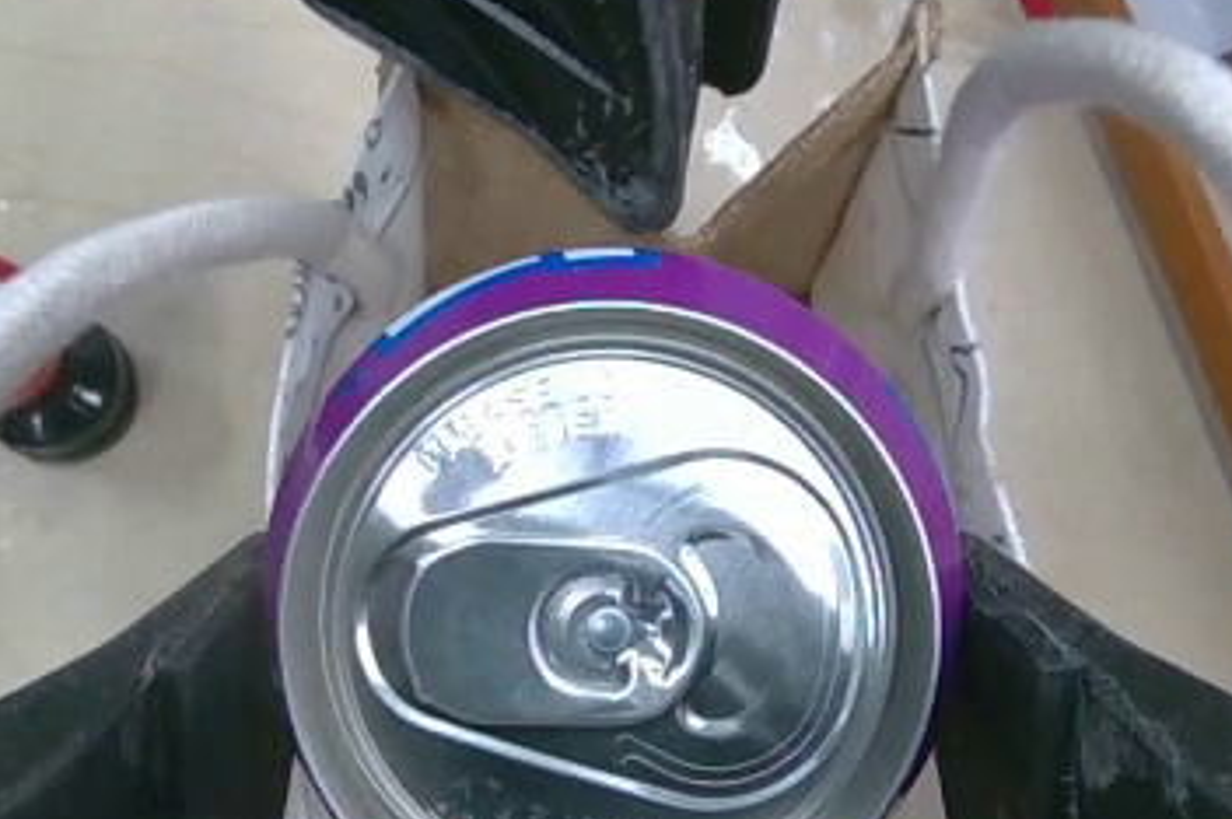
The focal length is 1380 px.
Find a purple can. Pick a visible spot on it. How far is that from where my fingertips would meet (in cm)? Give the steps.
Where the fingertips would meet: at (618, 560), depth: about 15.0 cm
Purple can: at (617, 561), depth: about 11.1 cm
Ahead = object depth - fingertip depth = 11.1 - 15.0 = -3.9 cm
Right of the fingertips: about 0.0 cm
Down from the fingertips: about -0.4 cm
Straight-line distance = sqrt(ahead^2 + right^2 + down^2) = sqrt((-3.9)^2 + 0.0^2 + (-0.4)^2) = 3.9 cm
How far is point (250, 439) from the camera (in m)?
0.382
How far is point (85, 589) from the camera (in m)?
0.370
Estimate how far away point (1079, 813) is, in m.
0.096
